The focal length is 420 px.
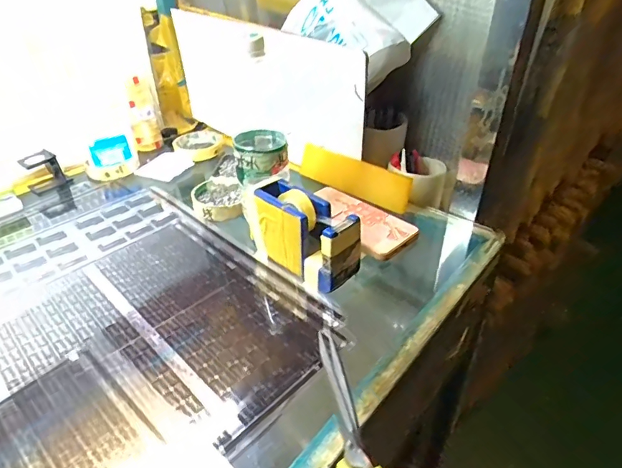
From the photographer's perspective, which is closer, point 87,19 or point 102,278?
point 102,278

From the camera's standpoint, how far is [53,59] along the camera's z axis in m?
0.77

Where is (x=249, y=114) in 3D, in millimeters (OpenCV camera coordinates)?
(-113, -218, 771)

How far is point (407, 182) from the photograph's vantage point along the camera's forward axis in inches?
21.90

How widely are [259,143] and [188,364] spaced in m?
0.29

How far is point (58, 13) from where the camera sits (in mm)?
743

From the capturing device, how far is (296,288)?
1.482 feet

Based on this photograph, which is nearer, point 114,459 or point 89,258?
point 114,459

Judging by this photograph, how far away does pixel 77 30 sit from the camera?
29.87 inches

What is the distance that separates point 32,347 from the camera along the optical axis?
1.282 ft

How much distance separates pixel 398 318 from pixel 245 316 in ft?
1.15

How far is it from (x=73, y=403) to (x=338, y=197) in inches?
15.09

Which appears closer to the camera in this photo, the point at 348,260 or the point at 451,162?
the point at 348,260

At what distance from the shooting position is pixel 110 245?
0.52m

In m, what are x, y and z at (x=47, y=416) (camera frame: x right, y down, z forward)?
(-0.207, 0.143, 0.331)

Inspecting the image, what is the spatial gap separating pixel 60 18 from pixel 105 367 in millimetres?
677

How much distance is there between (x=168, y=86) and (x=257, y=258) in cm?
50.9

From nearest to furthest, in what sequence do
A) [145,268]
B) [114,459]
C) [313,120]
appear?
[114,459], [145,268], [313,120]

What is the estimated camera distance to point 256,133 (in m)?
0.54

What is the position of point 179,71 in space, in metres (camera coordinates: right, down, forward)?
(-0.252, -0.312, 0.810)

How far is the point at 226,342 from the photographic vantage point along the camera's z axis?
39.0 cm

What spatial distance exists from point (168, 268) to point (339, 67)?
13.79 inches

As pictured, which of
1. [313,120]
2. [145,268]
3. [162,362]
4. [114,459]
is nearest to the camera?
[114,459]
